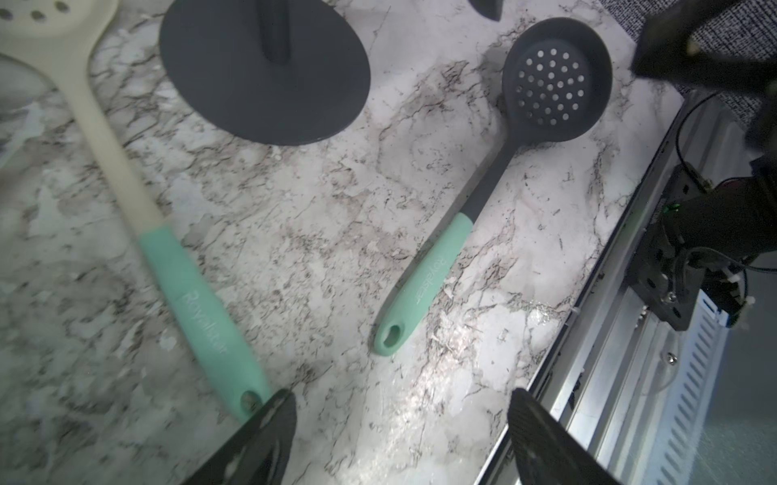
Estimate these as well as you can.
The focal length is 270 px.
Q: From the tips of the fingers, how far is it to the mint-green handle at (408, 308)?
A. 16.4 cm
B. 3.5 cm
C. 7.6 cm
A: C
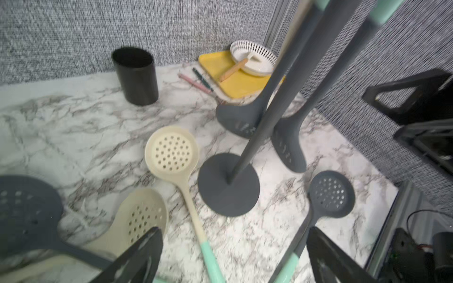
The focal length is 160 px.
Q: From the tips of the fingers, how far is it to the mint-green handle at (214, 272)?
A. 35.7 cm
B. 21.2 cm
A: B
